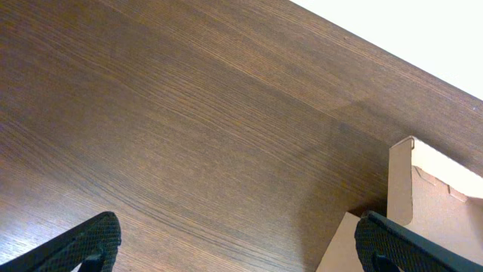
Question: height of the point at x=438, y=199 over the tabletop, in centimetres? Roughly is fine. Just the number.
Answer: 5

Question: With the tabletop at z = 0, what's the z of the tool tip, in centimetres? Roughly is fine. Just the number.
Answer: 30

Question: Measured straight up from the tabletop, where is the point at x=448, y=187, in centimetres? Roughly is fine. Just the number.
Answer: 4

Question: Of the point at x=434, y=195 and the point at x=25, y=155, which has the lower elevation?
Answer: point at x=25, y=155

